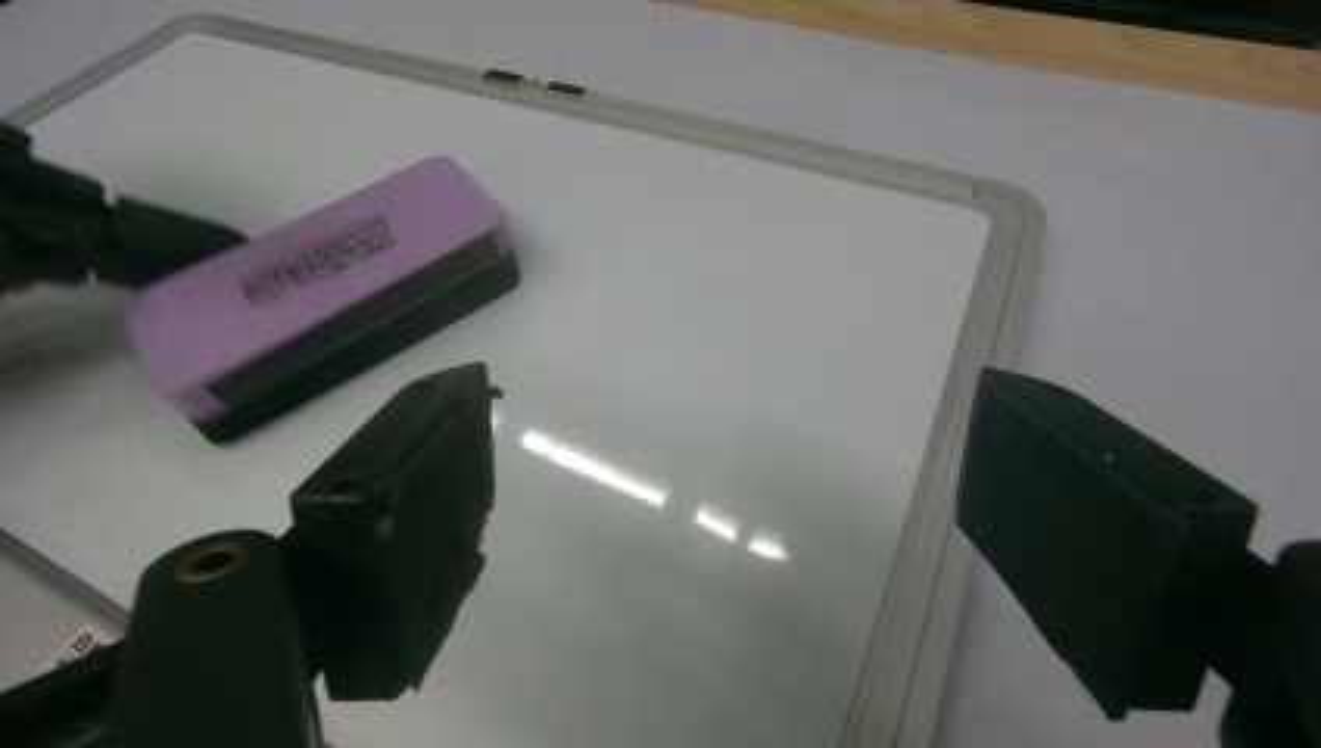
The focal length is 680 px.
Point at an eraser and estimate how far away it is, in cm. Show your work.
Location: (288, 313)
Endpoints: (151, 382), (496, 209)
Size in pixels = sqrt((496 - 151)^2 + (382 - 209)^2) = 386 px
True size ≈ 10.9 cm
Depth = focal length * true size / size in pixels = 680 * 10.9 / 386 = 19.2 cm
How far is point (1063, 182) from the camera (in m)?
0.260
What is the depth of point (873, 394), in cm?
19.9
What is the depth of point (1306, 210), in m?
0.242
